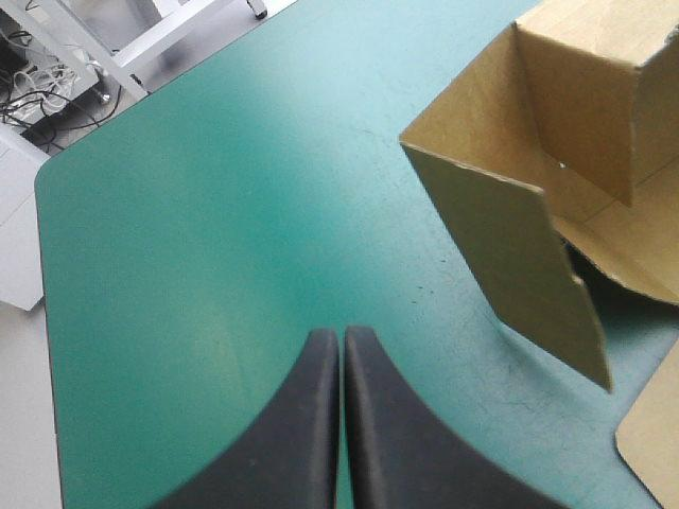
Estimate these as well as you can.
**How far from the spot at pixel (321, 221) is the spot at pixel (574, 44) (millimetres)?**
Looks like 275 millimetres.

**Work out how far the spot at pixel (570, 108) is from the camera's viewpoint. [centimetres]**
About 33.6 centimetres.

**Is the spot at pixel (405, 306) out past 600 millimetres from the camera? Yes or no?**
No.

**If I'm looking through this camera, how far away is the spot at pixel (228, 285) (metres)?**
About 0.514 metres from the camera.

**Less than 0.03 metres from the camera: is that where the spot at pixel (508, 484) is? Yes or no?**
No.

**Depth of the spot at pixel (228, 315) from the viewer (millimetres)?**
That's 498 millimetres.

